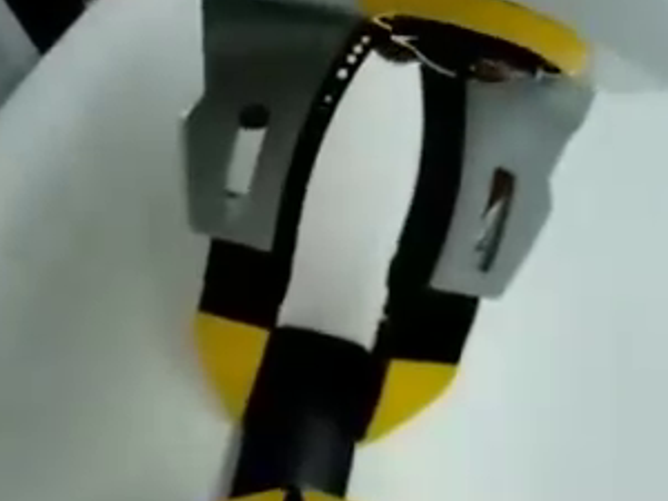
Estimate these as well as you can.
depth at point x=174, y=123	20.8 centimeters
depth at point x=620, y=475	17.6 centimeters
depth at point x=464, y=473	16.4 centimeters
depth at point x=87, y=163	18.9 centimeters
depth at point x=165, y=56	22.8 centimeters
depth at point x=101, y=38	22.7 centimeters
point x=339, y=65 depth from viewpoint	9.8 centimeters
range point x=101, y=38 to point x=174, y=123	8.6 centimeters
